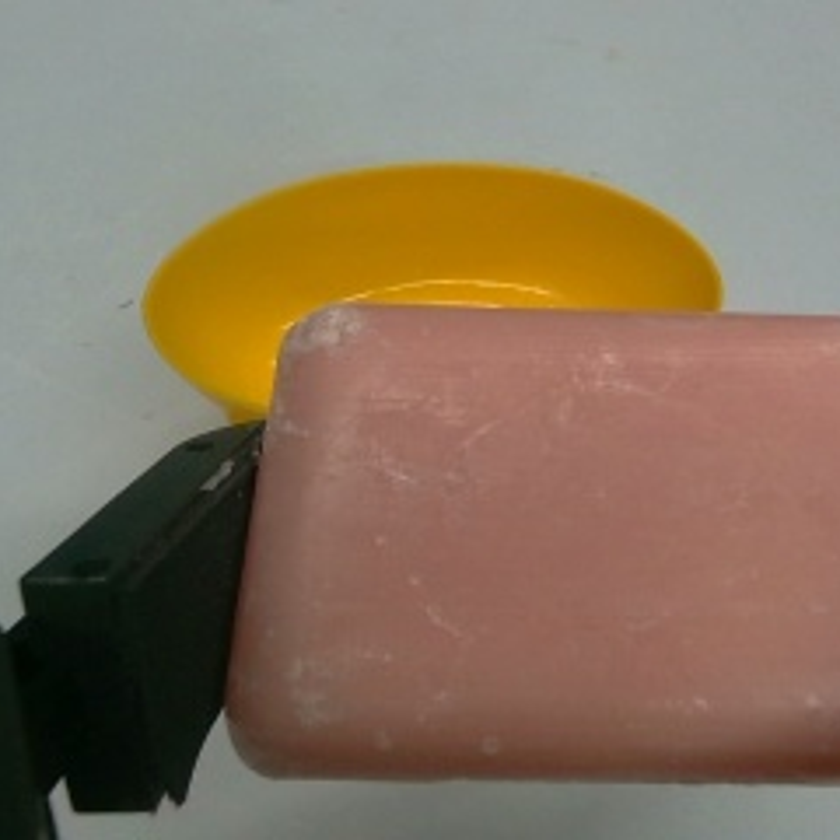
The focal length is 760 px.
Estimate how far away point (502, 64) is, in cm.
29.7
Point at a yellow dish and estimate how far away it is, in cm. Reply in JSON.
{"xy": [467, 236], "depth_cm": 19.6}
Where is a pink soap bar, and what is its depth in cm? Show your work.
Pixel: (600, 575)
Opposite edges: (608, 778), (613, 316)
Apparent size = √((613 - 608)² + (778 - 316)²) = 462 px
Actual size ≈ 4.7 cm
Depth = focal length × actual size / apparent size = 760 × 4.7 / 462 = 7.7 cm
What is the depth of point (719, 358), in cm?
8.3
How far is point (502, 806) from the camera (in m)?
0.169
